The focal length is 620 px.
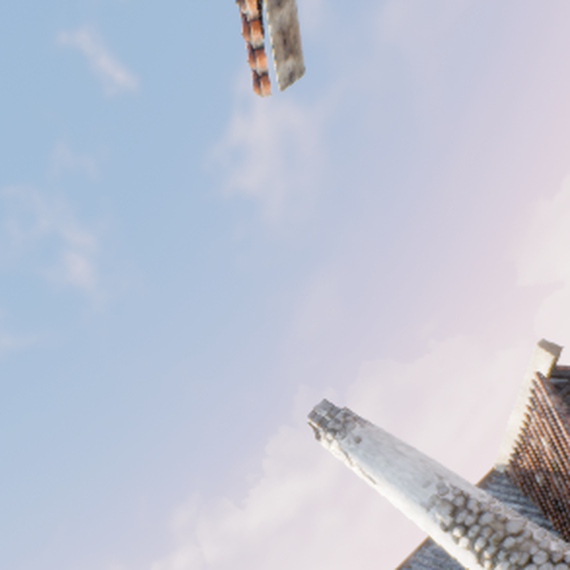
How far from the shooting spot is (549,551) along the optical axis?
7.69m

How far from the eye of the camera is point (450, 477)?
8676 mm

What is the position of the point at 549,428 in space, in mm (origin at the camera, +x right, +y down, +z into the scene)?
(4004, 2319, 9705)

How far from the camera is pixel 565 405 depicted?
374 inches

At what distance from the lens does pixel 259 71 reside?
4614 mm

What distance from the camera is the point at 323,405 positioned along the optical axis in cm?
1004

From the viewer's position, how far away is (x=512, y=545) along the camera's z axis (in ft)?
25.6

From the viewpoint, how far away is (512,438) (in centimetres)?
1124

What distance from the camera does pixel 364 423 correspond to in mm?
9602

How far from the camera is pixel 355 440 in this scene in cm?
935
